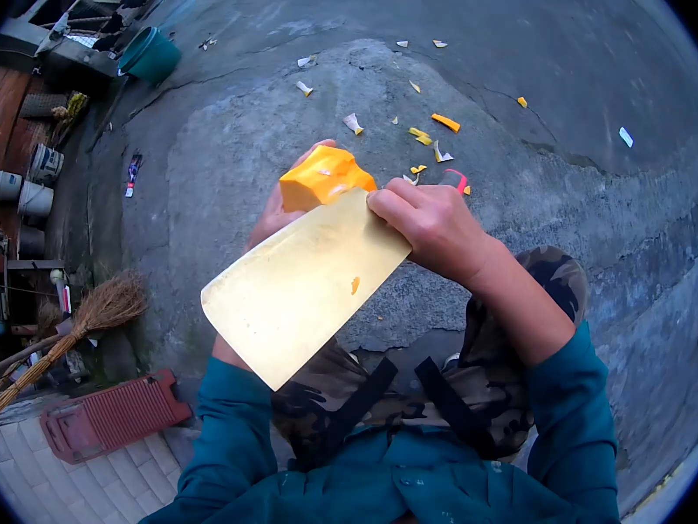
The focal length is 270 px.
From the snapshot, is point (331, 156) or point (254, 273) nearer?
point (254, 273)

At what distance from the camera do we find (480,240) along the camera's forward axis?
0.722ft

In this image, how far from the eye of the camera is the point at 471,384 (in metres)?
0.286

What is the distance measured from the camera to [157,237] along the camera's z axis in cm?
76.0

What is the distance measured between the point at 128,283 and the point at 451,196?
99.2 cm

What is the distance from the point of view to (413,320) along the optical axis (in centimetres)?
58.3

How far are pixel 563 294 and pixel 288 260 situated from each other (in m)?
0.296

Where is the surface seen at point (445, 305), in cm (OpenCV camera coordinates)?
(21.6, 9.6, 57.1)

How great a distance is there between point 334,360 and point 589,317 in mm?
628

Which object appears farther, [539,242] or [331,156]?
[539,242]

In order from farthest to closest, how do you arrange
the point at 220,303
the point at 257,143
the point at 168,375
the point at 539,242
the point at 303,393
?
1. the point at 168,375
2. the point at 257,143
3. the point at 539,242
4. the point at 303,393
5. the point at 220,303

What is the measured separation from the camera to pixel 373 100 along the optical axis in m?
0.602

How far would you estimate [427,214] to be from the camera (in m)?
0.194

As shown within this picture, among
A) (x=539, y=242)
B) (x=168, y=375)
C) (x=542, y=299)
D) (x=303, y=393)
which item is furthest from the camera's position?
(x=168, y=375)

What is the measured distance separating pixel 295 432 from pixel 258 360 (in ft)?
0.883

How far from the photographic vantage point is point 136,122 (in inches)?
33.82

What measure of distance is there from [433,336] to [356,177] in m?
0.445

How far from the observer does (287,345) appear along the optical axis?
5.77 inches

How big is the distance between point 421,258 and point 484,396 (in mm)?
208

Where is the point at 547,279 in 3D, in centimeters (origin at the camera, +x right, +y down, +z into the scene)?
(23.1, 2.1, 24.9)

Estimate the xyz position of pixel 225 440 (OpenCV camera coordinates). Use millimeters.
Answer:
(-117, 171, 195)

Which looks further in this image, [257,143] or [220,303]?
[257,143]

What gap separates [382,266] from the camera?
0.195m
